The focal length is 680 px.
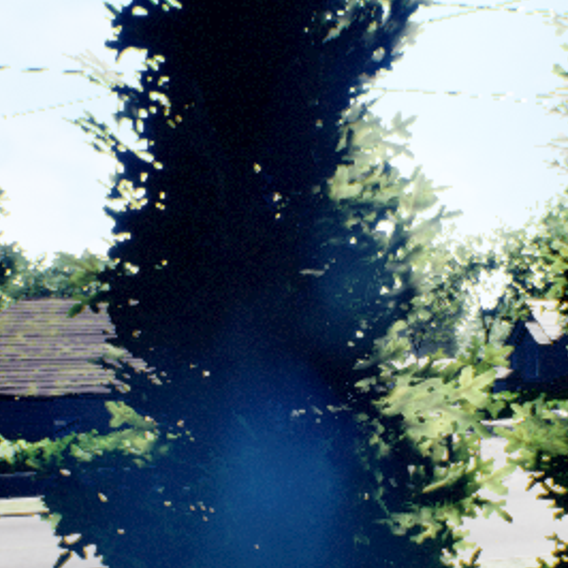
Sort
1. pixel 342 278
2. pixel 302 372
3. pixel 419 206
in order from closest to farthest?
pixel 419 206, pixel 302 372, pixel 342 278

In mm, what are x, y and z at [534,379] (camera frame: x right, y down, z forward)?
(24546, 9356, 64510)

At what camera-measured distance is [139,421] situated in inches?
332

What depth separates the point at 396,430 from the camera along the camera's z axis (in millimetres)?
6486

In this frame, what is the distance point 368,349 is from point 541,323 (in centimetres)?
6362

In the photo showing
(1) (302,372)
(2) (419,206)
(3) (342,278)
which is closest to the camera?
(2) (419,206)

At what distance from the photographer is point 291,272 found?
21.1 feet

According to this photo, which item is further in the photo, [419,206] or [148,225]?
[148,225]

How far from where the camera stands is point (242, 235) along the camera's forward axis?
633 centimetres

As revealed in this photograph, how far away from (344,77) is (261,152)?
3.71ft

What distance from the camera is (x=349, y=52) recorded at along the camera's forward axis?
26.4 feet

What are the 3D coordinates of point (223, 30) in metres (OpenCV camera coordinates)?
(-0.53, -2.26, 6.64)

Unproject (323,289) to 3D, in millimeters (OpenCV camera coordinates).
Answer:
(378, 73, 6311)

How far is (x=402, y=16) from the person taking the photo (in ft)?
24.5

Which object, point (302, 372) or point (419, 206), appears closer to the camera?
point (419, 206)

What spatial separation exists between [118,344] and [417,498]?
3.66 metres

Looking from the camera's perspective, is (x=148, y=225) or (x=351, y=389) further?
(x=148, y=225)

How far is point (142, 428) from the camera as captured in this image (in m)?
8.41

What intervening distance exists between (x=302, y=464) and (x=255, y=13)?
13.3ft

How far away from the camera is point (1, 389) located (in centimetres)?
2632

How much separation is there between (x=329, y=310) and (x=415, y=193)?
134 cm

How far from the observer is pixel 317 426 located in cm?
702

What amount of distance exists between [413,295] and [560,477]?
3700 mm
